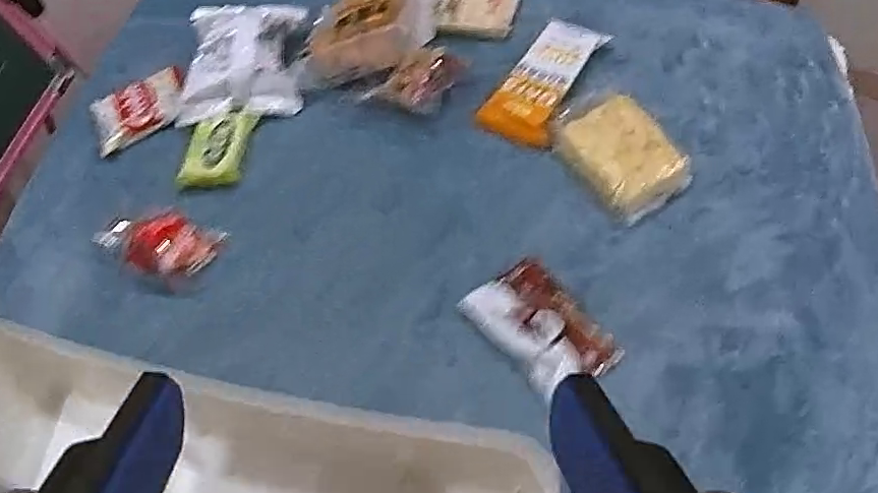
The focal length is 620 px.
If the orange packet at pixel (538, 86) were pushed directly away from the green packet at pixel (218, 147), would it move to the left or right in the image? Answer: Right.
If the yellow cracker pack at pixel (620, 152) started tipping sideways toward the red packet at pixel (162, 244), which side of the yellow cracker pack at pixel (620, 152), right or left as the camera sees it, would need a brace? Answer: Left.
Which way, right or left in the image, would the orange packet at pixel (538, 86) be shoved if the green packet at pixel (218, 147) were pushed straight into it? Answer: Right.
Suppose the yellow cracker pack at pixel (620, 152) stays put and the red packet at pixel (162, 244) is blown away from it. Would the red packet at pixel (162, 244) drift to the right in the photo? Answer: No.
